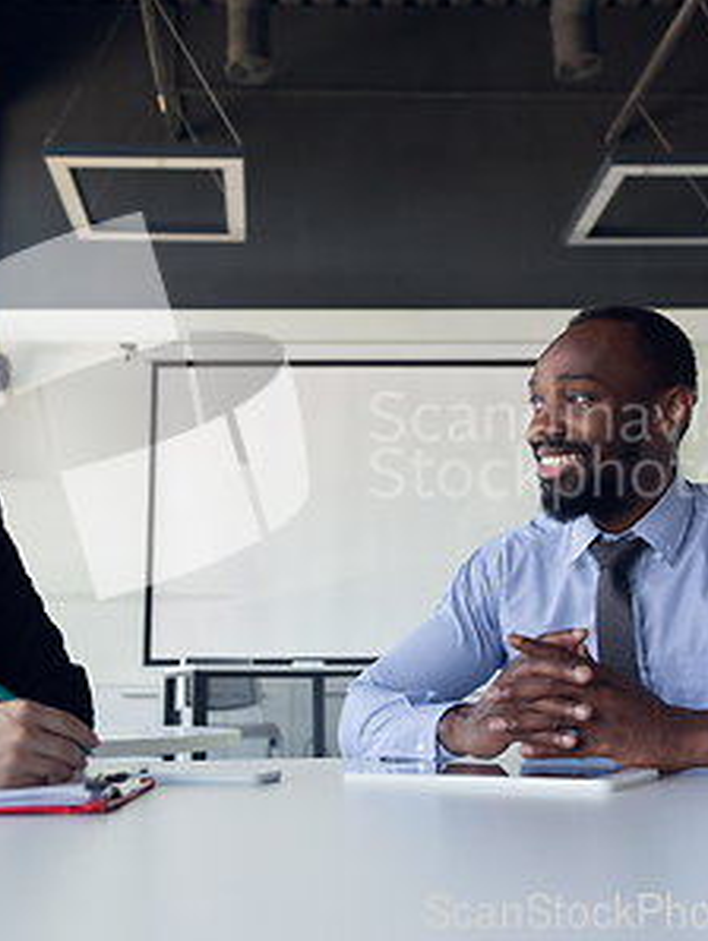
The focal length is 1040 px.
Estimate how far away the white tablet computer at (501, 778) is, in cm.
117.7
